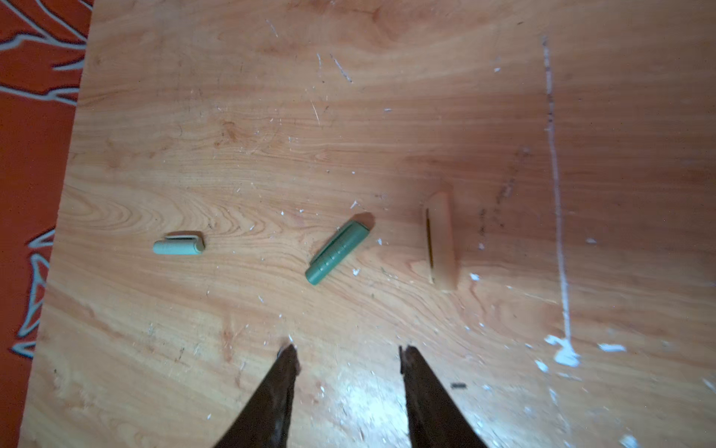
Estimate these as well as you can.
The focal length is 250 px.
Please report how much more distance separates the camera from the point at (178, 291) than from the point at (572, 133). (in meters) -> About 0.103m.
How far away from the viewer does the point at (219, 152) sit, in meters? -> About 0.246m.
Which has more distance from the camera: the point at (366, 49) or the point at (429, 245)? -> The point at (366, 49).
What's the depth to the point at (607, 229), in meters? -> About 0.138m.
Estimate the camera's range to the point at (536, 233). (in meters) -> About 0.149m.
